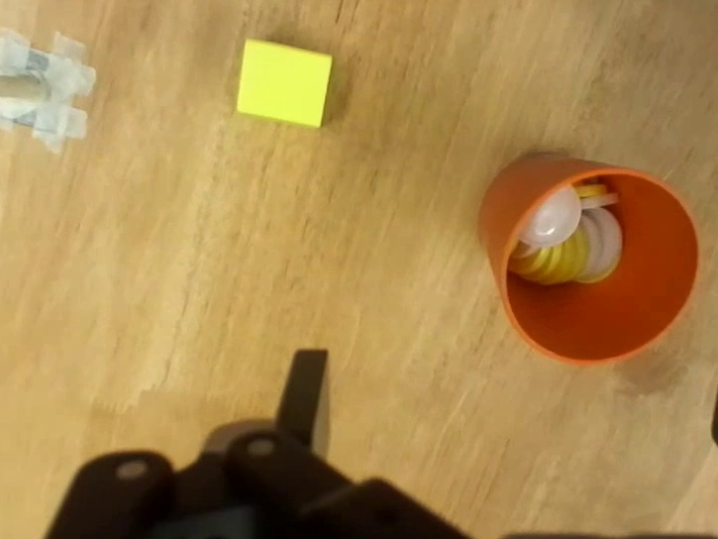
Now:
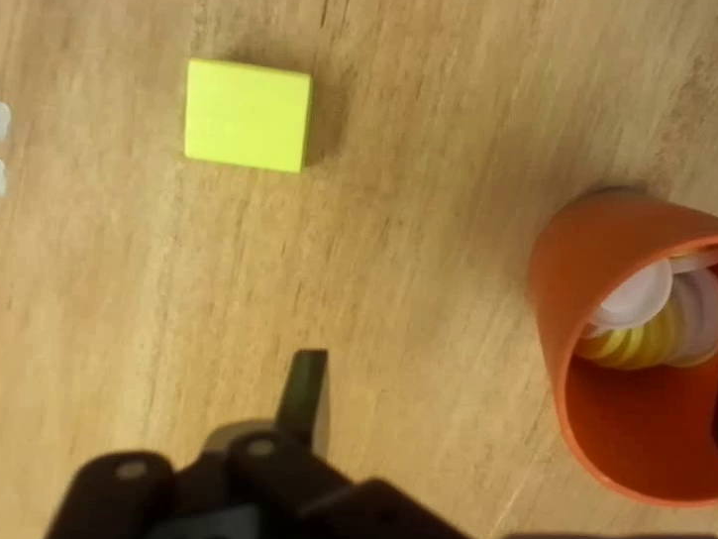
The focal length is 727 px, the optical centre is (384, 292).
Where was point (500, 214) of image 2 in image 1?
[460, 170]
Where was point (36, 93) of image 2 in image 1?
[117, 61]
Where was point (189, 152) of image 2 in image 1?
[240, 107]
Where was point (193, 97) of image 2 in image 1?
[246, 67]
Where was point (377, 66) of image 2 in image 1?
[375, 55]
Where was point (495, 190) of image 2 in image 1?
[457, 152]
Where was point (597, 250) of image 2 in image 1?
[530, 184]
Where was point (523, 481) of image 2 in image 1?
[471, 384]
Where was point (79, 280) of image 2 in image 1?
[136, 209]
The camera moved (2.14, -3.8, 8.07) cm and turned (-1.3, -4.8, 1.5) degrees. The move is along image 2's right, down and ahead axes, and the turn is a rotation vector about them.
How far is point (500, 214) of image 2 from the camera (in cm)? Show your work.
In image 1: (460, 170)
Lens distortion: small
Corrected for the turn = (460, 170) rotated by (1.3, 4.8, -1.5) degrees = (519, 149)
Disparity in y = 149 - 214 = -65 px
Pixels from centre = 149 - 292 = -143 px
Depth = (focal length * move down - pixels from centre * move ahead) / disparity = (727 * (-3.8) - (-143) * 8.07) / (-65) = (-2762.6 - (-1154.01)) / (-65) = -1608.59 / (-65) = 24.7 cm
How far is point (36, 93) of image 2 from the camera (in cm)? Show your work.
In image 1: (117, 61)
Lens distortion: small
Corrected for the turn = (117, 61) rotated by (1.3, 4.8, -1.5) degrees = (177, 55)
Disparity in x = 177 - 36 = 141 px
Pixels from centre = 177 - 384 = -207 px
Depth = (focal length * move right - pixels from centre * move ahead) / disparity = (727 * 2.14 - (-207) * 8.07) / 141 = (1555.78 - (-1670.49)) / 141 = 3226.27 / 141 = 22.9 cm
